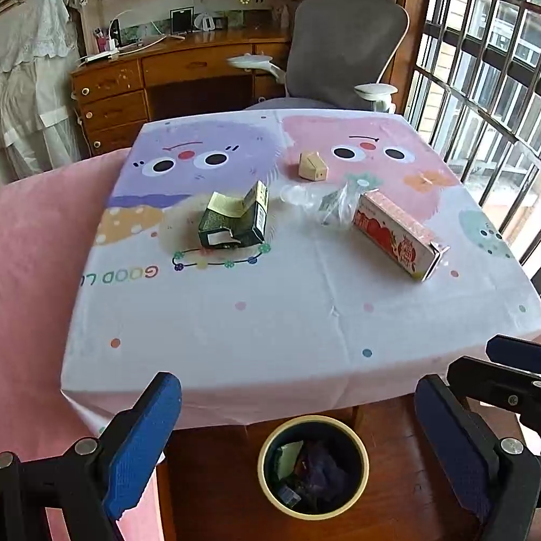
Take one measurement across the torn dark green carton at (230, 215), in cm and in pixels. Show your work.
Real span ~ 9.1 cm
Opposite edges: (203, 215), (267, 215)
Span in the image = 267 - 203 = 64 px
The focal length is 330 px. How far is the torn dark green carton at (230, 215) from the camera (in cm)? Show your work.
Distance = focal length * real span / span in the image = 330 * 9.1 / 64 = 46.9 cm
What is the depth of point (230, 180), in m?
0.548
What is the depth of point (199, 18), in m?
1.363
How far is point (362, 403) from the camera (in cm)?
42.4
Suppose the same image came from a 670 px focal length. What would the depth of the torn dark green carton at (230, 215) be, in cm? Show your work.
Distance = focal length * real span / span in the image = 670 * 9.1 / 64 = 95.3 cm
